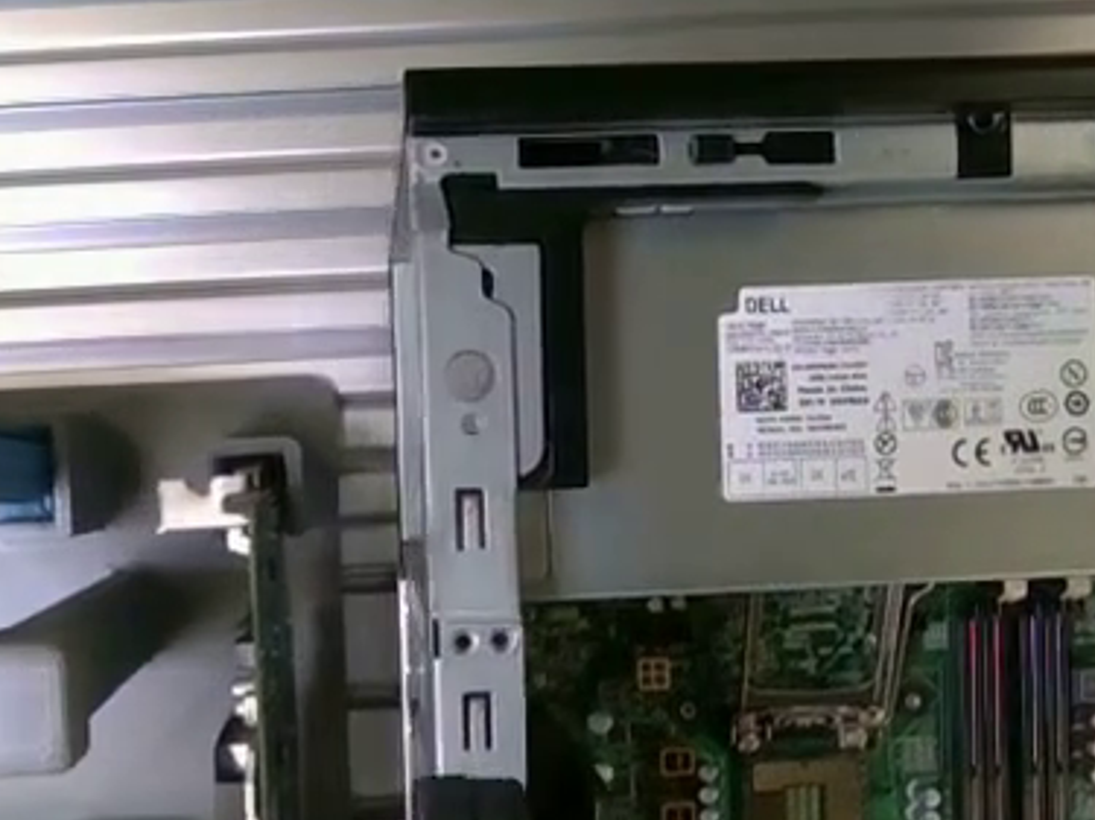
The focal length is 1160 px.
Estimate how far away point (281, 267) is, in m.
0.381
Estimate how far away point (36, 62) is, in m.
0.377
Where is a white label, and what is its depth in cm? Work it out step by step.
Pixel: (862, 386)
Edge pixels: (905, 285), (913, 495)
Span in the image = sqrt((913 - 905)^2 + (495 - 285)^2) = 210 px
True span ≈ 4.2 cm
Depth = focal length * true span / span in the image = 1160 * 4.2 / 210 = 23.2 cm
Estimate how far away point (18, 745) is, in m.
0.244
